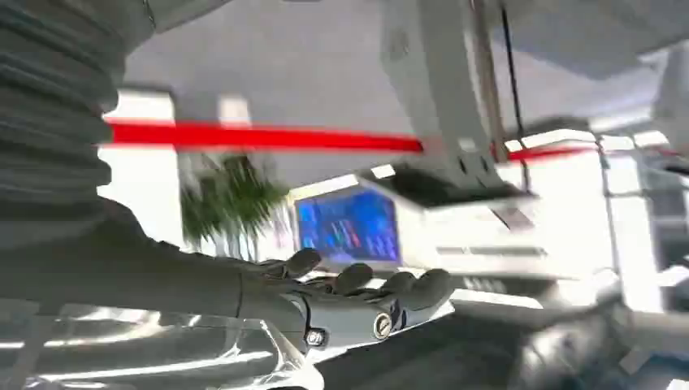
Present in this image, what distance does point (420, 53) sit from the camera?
101.1cm

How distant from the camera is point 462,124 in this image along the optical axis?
3.318ft

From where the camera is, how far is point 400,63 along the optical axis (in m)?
1.10

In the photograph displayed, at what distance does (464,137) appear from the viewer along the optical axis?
1.01 m
